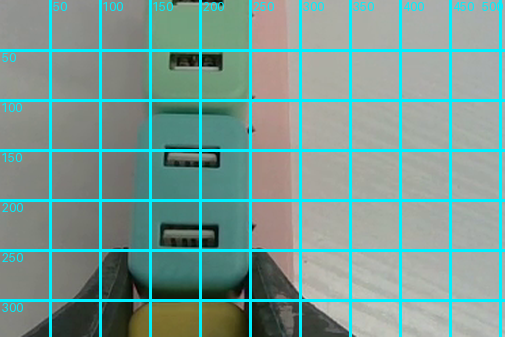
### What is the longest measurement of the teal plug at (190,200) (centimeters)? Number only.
4.0

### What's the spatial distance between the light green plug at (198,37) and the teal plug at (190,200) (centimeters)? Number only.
4.0

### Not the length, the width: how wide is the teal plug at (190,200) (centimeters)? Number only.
2.4

